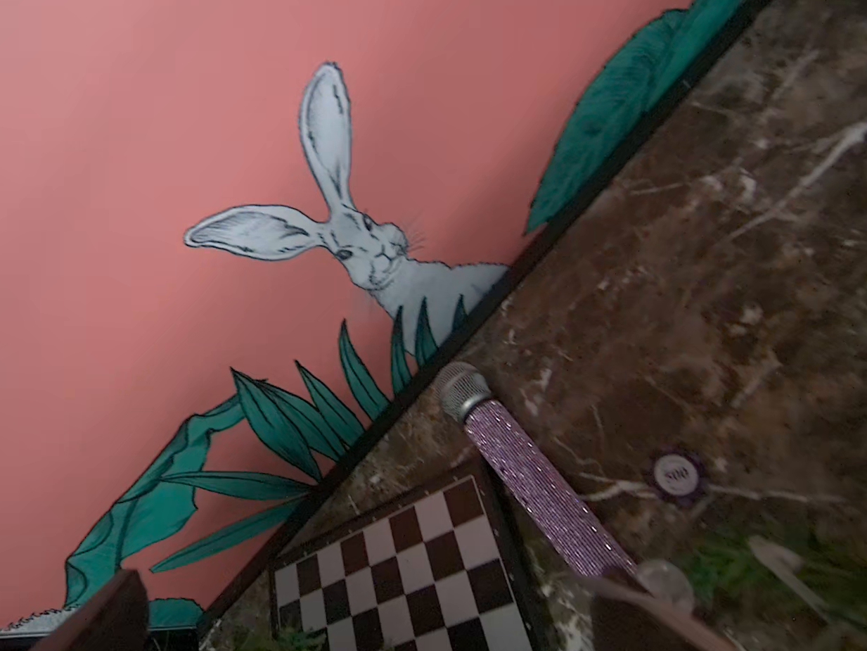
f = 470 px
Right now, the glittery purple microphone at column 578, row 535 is 12.3 inches from the gripper tips.
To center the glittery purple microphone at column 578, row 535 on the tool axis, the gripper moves 6.2 inches to the right and 7.9 inches down.
